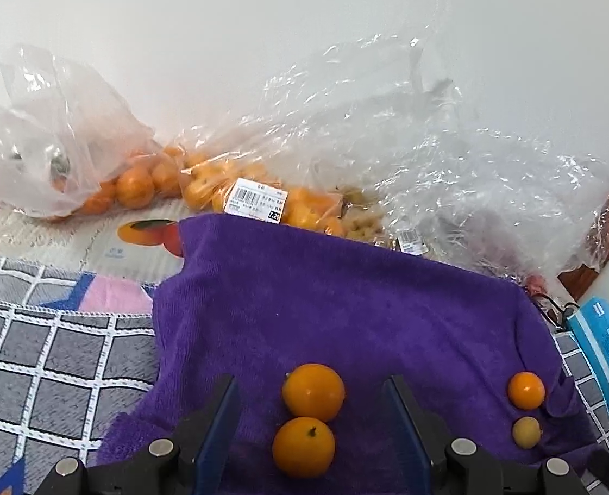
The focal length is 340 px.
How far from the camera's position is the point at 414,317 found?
27.8 cm

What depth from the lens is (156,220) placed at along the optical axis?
0.293m

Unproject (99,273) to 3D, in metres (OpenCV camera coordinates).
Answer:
(-0.155, 0.014, 0.219)

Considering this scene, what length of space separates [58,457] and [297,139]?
1.023ft

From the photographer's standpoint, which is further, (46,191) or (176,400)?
(46,191)

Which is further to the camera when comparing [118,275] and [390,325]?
[390,325]

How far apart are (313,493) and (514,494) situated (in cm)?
11.9

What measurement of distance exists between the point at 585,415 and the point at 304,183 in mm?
351

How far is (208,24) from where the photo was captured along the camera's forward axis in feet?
0.961

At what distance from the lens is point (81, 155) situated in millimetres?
197

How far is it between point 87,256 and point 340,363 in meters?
0.214

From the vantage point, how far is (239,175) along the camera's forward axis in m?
0.315

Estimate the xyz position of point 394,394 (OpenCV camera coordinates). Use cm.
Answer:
(2.8, 4.5, 9.4)

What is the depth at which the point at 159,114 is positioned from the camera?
1.120 feet

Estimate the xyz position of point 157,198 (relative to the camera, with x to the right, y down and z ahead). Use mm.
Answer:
(-152, -55, 323)

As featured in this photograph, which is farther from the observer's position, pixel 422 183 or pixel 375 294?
pixel 422 183

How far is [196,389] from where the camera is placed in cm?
14.6

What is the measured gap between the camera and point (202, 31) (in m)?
0.296

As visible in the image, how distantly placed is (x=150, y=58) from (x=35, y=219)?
20.8 centimetres

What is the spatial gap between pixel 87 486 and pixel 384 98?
0.356m

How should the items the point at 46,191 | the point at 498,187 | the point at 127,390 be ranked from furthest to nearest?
1. the point at 498,187
2. the point at 46,191
3. the point at 127,390

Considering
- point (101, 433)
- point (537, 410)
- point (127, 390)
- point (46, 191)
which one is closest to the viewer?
point (101, 433)

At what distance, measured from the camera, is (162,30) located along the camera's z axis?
28.7 cm
